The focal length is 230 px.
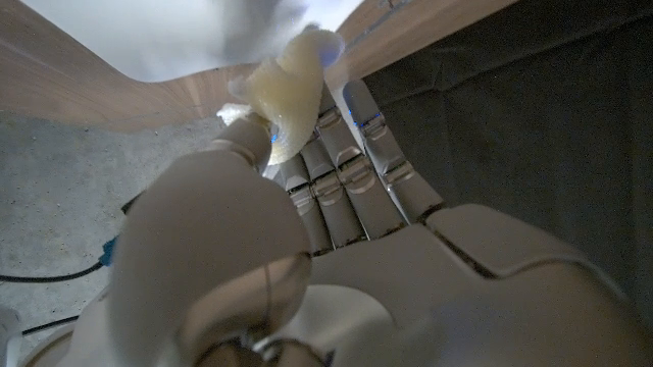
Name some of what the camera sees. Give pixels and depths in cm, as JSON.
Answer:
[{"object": "paper plate", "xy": [174, 37], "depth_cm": 20.5}]

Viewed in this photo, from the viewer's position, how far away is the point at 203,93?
43.0cm

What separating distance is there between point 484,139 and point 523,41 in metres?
0.167

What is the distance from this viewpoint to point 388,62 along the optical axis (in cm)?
61.0

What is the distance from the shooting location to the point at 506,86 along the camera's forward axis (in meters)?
0.420

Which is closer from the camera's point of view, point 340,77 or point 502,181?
point 502,181

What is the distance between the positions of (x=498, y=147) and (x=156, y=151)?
0.869m

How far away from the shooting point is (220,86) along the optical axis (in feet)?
1.369

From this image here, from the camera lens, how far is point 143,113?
0.450 meters

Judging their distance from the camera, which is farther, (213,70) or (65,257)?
(65,257)

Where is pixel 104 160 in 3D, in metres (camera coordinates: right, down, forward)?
(-0.600, -0.074, 0.628)

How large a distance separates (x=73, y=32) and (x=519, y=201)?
0.662m

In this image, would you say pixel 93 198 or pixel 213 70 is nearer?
pixel 213 70

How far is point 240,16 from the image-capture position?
200 mm

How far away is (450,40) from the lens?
48.5cm

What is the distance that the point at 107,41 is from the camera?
0.184 m

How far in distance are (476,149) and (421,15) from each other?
30.4 cm

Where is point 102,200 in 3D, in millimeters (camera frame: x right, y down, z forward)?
(-610, 28, 632)
